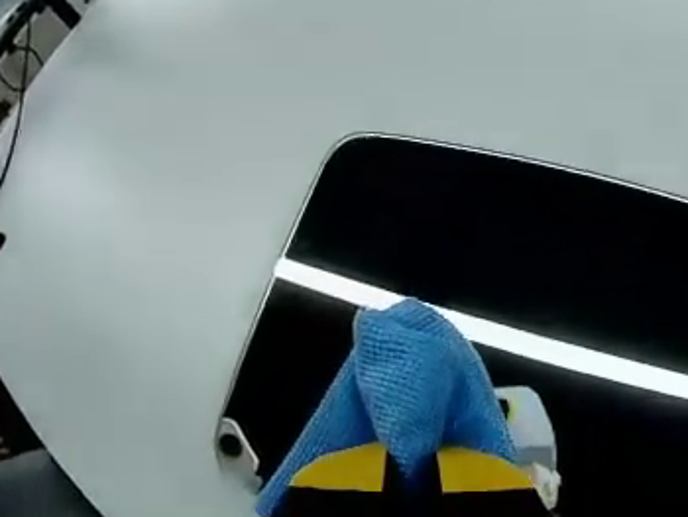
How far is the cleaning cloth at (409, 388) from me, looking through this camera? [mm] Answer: 100
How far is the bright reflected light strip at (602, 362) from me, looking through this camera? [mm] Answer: 119
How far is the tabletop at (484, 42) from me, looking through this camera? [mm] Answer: 201
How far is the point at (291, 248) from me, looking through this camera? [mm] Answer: 179
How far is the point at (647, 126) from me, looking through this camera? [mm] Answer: 150
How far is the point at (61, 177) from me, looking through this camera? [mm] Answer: 294
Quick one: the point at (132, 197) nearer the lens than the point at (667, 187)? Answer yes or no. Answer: No.
